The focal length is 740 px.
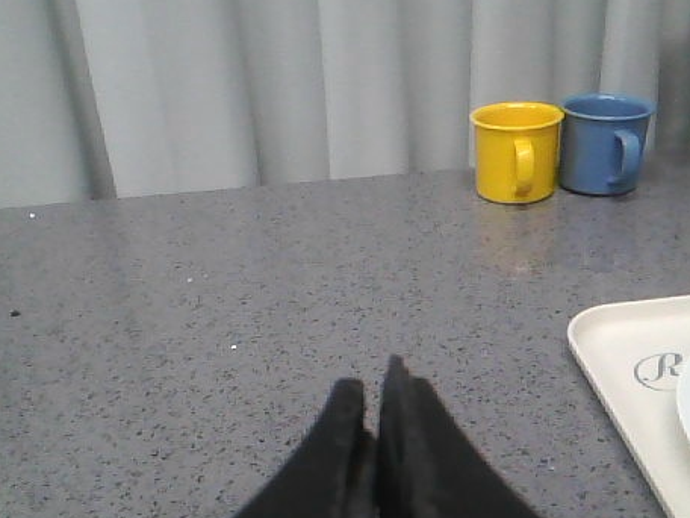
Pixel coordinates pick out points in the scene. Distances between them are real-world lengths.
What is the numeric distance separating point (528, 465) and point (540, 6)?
45.8 cm

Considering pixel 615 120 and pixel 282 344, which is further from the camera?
pixel 615 120

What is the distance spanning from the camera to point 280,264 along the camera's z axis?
0.56 meters

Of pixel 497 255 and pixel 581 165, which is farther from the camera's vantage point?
pixel 581 165

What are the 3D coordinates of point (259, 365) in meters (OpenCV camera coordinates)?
(-0.050, 0.062, 0.436)

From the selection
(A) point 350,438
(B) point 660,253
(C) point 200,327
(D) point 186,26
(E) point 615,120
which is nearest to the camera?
(A) point 350,438

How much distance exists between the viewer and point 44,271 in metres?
0.58

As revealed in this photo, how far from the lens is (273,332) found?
468mm

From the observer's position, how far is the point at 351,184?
0.71 m

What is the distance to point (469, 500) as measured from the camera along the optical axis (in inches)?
3.15

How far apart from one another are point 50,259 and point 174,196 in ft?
0.48

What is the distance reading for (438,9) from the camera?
663mm

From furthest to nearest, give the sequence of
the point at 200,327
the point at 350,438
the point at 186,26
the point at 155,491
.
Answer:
the point at 186,26
the point at 200,327
the point at 155,491
the point at 350,438

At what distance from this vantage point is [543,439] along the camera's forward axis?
357mm

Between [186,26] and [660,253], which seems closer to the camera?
[660,253]

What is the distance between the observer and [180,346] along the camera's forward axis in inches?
18.21

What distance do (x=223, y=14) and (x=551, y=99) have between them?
31.0 centimetres

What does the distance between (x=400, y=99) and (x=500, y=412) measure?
1.269 feet

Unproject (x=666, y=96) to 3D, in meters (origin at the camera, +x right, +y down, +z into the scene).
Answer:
(0.315, -0.160, 0.717)

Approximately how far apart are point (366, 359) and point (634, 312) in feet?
0.54

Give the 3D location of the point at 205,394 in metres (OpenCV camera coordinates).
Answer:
(-0.077, 0.075, 0.415)

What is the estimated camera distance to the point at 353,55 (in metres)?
0.67

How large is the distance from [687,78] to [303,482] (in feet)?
2.41
